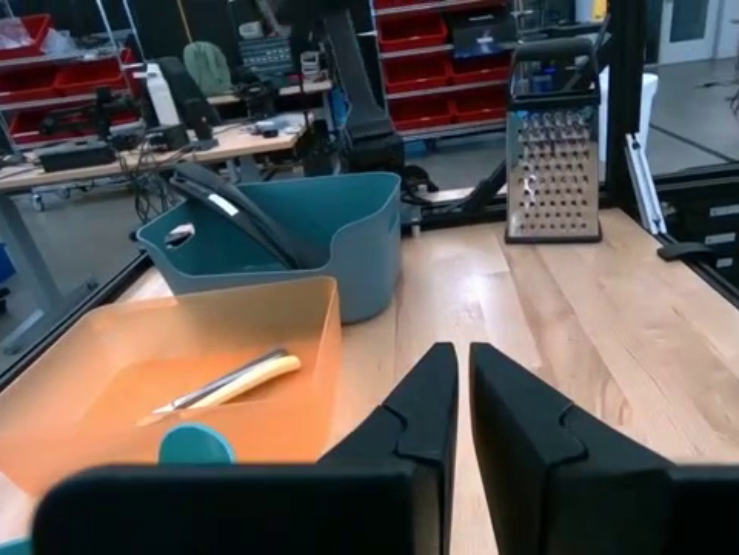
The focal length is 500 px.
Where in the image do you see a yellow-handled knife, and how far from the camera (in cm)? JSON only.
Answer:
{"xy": [237, 380], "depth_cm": 47.2}

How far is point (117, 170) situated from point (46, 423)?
204.0cm

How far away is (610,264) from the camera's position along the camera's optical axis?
584 mm

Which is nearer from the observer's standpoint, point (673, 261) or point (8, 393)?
point (8, 393)

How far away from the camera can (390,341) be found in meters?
0.52

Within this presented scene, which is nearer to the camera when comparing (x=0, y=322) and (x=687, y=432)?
(x=687, y=432)

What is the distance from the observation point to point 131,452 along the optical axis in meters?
0.38

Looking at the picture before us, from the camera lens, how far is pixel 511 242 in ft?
2.24

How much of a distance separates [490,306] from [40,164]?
2.47 metres

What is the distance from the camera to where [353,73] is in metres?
0.73

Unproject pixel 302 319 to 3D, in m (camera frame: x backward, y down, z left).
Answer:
(-0.531, 0.044, 0.069)

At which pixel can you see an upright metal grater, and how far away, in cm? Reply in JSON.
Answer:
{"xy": [553, 161], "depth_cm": 63.5}

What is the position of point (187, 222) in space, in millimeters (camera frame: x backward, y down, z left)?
(-657, -69, 230)

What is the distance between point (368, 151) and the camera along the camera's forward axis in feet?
2.30

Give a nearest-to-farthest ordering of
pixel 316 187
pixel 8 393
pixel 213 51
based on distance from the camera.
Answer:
pixel 8 393, pixel 316 187, pixel 213 51

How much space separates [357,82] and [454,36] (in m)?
3.98

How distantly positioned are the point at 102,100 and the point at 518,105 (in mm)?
2998

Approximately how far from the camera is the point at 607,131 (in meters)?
0.69

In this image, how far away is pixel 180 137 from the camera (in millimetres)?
2422
